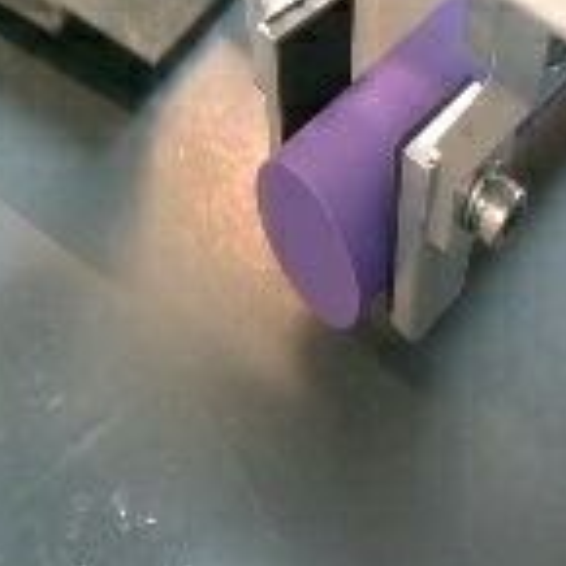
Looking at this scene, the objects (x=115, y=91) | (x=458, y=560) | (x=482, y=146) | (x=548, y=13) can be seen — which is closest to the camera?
(x=548, y=13)

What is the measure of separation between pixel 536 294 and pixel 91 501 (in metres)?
0.122

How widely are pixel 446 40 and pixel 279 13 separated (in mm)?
39

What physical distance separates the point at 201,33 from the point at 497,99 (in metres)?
0.152

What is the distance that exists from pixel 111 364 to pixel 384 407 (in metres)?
0.073

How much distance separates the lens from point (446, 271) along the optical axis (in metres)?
0.129

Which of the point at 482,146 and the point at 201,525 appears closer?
the point at 482,146

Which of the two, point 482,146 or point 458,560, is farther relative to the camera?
point 458,560

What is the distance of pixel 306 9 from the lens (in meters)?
0.134

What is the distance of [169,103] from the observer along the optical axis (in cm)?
21.5

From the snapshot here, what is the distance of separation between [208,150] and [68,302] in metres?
0.057

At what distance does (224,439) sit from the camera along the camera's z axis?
0.151 meters

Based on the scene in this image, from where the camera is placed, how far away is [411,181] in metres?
0.111

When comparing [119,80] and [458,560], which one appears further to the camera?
[119,80]

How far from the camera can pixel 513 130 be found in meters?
0.101

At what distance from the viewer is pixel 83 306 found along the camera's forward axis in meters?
0.176

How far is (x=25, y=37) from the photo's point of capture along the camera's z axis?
0.792ft

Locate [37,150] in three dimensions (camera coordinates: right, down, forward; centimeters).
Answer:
(-8.0, -3.2, 21.0)

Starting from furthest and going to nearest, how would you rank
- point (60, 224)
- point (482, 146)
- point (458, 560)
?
point (60, 224)
point (458, 560)
point (482, 146)

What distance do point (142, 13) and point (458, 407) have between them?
15.6 centimetres

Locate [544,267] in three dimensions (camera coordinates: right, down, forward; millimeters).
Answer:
(73, -3, 165)

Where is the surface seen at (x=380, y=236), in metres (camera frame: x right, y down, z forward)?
(0.020, -0.007, 0.125)

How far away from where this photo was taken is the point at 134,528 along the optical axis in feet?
0.467
